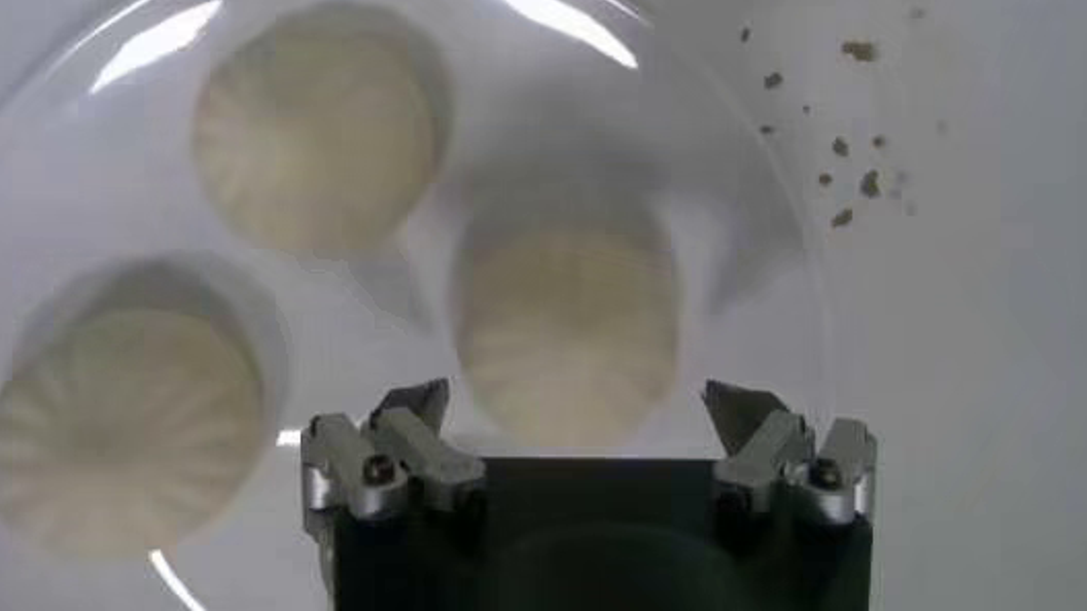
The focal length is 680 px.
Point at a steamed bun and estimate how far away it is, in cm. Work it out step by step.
Location: (567, 332)
Edge pixels: (458, 339), (676, 339)
Apparent size = 676 − 458 = 218 px
True size ≈ 8.4 cm
Depth = focal length × true size ÷ apparent size = 680 × 8.4 ÷ 218 = 26.2 cm
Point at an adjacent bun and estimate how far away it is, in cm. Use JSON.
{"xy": [318, 136], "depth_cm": 24.5}
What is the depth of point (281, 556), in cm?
24.6
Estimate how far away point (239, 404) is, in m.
0.23
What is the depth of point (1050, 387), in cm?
28.5
